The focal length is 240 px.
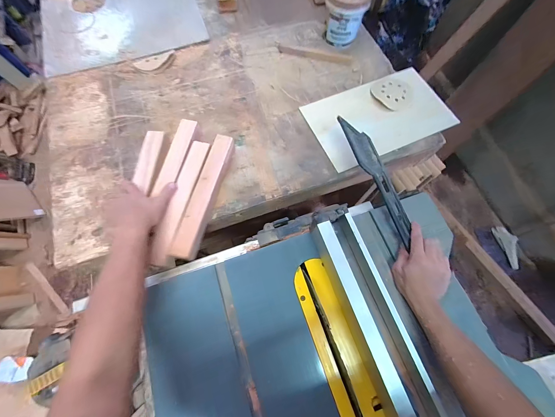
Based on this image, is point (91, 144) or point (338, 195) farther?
point (338, 195)

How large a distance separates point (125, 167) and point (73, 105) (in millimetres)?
274

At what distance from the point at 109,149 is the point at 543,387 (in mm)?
1033

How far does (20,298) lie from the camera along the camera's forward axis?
1.29m

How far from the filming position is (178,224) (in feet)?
1.62

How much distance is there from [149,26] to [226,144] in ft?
1.88

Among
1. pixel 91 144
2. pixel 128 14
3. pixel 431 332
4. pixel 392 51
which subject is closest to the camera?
pixel 431 332

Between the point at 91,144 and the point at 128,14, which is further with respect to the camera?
the point at 128,14

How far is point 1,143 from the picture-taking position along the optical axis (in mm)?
1580

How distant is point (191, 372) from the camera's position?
416 mm

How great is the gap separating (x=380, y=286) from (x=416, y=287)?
0.223ft

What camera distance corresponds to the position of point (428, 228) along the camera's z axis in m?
0.55

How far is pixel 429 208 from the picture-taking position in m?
0.55

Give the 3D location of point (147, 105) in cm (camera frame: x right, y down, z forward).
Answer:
(-36.4, -28.8, 65.9)

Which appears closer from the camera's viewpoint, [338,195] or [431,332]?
[431,332]

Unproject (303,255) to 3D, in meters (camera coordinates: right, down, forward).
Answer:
(0.056, 0.101, 0.508)

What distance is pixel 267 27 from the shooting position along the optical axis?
2.619ft

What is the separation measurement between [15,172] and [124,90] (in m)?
1.58

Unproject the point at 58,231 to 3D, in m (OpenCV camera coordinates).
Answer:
(-0.492, 0.051, 0.531)

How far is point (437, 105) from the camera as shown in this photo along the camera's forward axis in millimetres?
655

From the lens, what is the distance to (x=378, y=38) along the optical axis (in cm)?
216.7

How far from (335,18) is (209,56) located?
387 mm

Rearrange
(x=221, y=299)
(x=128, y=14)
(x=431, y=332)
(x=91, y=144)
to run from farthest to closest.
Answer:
(x=128, y=14)
(x=91, y=144)
(x=221, y=299)
(x=431, y=332)
